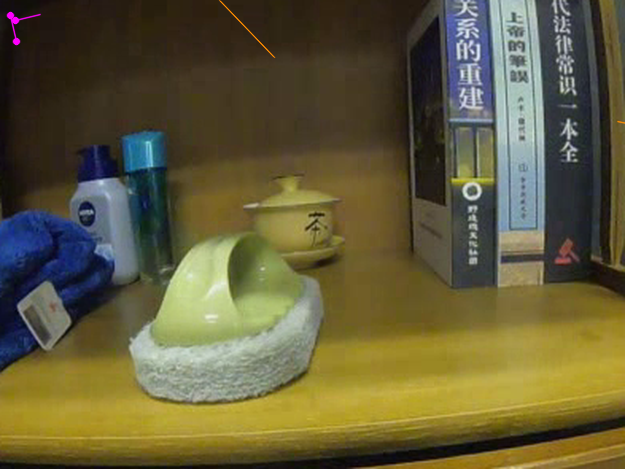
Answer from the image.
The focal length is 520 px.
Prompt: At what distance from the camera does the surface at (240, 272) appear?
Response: The surface at (240, 272) sits about 23.2 cm away.

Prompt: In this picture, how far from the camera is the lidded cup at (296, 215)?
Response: The depth is 43.4 cm.

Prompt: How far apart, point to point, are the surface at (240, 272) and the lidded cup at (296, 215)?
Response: ~20.6 cm

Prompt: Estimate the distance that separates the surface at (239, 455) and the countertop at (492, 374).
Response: Best guess: 10.7 cm.

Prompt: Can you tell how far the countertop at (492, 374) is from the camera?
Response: 19.4 cm from the camera.

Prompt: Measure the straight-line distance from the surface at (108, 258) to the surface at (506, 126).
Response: Somewhere around 35.1 cm.

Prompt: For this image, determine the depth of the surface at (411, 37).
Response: It's 45.7 cm away.

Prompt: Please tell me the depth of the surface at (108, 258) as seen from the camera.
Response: Around 45.2 cm.

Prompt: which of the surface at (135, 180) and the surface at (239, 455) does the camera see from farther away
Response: It's the surface at (135, 180).

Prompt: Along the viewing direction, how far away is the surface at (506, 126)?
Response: About 32.4 cm from the camera.

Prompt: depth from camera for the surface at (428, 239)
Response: Approximately 41.9 cm.

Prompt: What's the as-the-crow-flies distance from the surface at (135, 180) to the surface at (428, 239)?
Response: Approximately 25.8 cm.

